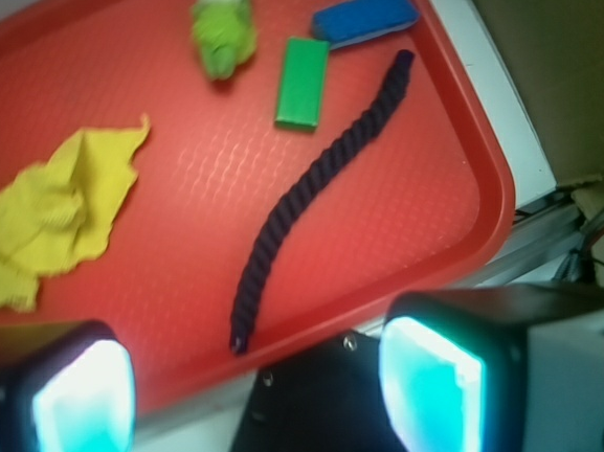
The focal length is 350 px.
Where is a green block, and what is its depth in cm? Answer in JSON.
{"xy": [302, 86], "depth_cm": 23.2}
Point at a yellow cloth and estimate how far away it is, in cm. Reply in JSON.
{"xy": [48, 222], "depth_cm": 21.1}
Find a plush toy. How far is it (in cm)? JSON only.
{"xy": [222, 32], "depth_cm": 21.8}
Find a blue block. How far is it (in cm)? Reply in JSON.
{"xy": [378, 13], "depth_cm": 23.1}
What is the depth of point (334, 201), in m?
0.242
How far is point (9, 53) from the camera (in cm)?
24.5
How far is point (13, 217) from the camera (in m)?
0.233
